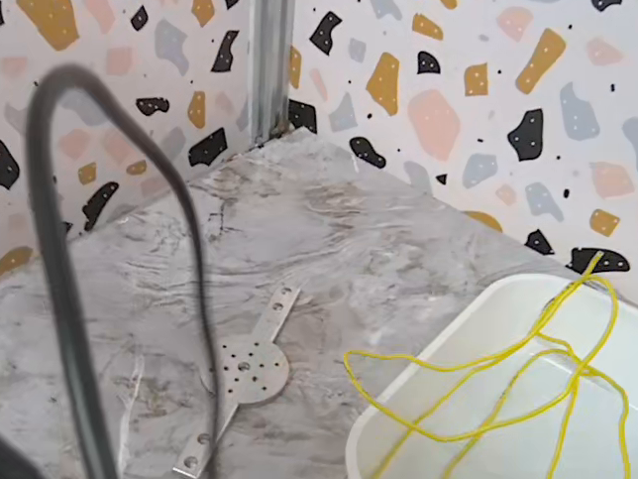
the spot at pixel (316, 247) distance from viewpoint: 62.1 centimetres
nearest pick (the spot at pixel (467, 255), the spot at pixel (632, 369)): the spot at pixel (632, 369)
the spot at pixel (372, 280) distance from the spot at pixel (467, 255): 9.3 centimetres
